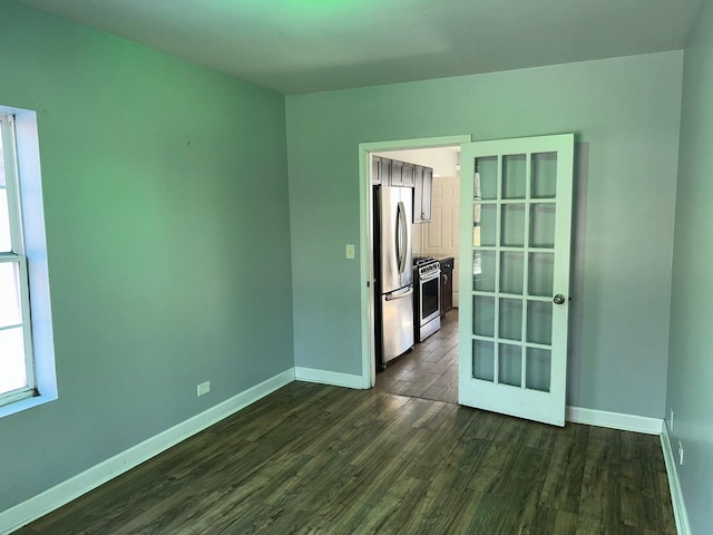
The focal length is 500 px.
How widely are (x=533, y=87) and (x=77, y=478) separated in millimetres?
3820

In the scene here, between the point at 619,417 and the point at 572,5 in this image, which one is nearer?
the point at 572,5

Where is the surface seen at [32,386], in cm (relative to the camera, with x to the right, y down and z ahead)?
(-173, 64, 271)

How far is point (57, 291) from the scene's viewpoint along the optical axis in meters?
2.66

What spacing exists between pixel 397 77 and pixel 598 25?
1503 mm

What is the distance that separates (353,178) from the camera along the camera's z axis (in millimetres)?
4309

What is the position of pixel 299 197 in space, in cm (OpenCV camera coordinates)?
(-51, -62, 452)

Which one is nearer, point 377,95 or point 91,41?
point 91,41

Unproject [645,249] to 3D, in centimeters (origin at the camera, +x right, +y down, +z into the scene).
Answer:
(194, -12, 339)

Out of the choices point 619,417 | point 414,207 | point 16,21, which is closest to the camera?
point 16,21

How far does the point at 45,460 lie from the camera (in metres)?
2.64

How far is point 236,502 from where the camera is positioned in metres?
2.76

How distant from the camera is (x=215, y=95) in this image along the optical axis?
3656 millimetres

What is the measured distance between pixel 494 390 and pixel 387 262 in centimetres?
168

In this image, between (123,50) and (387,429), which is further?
(387,429)

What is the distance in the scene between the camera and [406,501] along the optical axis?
274 centimetres

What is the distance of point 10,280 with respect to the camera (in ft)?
8.61

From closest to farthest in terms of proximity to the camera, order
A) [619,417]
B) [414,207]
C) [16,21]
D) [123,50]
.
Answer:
[16,21], [123,50], [619,417], [414,207]

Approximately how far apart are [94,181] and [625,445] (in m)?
3.68

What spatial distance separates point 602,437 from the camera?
3455 millimetres

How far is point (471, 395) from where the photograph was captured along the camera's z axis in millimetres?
3984

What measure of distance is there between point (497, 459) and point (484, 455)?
3.7 inches

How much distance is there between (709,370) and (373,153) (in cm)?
304
